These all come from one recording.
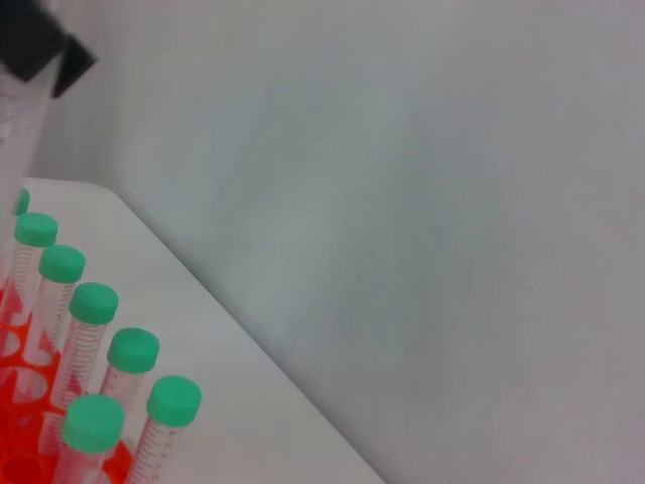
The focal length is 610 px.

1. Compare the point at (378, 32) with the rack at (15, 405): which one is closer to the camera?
The rack at (15, 405).
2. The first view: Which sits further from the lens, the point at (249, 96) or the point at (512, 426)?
The point at (249, 96).
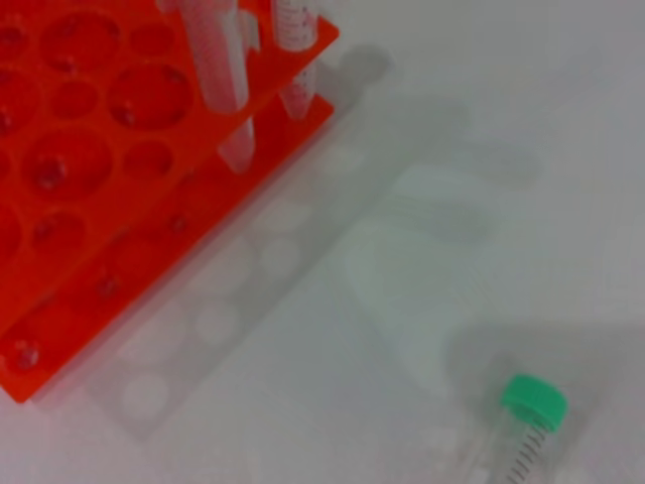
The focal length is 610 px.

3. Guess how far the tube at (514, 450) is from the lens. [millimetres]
~236 mm.
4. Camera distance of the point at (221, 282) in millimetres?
~259 mm.
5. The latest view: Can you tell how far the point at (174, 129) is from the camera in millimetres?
~226 mm.
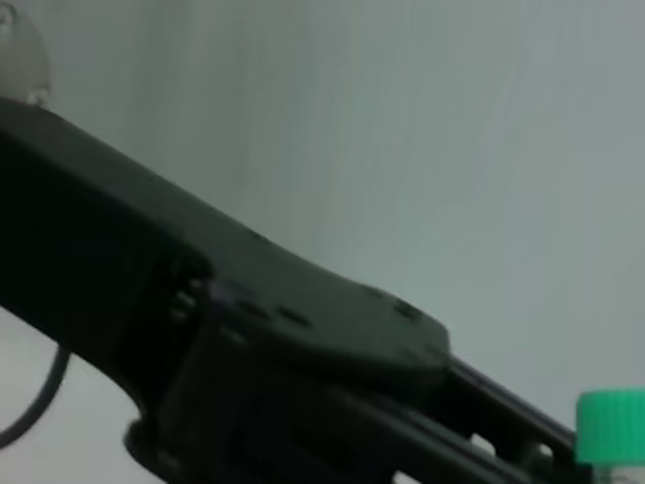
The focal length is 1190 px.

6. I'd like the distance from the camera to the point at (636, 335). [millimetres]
~539 mm.
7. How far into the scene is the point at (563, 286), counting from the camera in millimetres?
~579 mm.
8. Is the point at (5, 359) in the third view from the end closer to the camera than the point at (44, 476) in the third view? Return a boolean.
True
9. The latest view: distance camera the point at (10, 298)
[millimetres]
~180 mm.
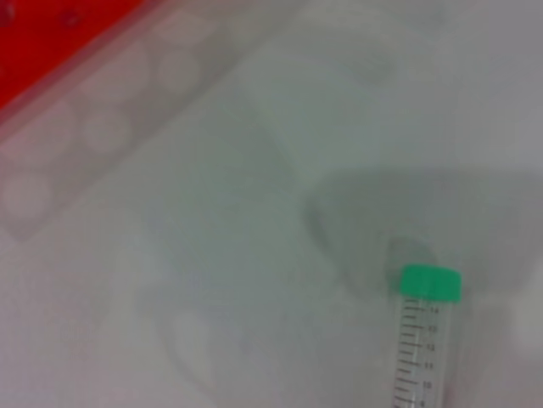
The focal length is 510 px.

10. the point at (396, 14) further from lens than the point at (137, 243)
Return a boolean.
True
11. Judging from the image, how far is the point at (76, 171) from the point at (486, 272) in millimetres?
~180 mm.
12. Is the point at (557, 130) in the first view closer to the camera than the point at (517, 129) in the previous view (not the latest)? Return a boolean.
True
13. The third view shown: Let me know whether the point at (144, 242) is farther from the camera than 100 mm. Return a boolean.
True
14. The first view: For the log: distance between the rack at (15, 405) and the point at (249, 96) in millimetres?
~335 mm.
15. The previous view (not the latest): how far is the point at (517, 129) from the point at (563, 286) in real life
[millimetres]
~90 mm.
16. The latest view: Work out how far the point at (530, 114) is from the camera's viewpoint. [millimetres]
~251 mm.
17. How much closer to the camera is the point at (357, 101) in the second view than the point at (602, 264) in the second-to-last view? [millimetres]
258 mm.
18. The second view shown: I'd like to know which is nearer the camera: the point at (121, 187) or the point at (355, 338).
The point at (121, 187).
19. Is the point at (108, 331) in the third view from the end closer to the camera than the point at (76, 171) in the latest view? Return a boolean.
False
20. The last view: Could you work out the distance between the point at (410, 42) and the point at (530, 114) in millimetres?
~68 mm.
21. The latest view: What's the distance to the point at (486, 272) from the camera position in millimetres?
~229 mm.
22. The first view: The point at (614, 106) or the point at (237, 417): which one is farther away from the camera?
The point at (237, 417).
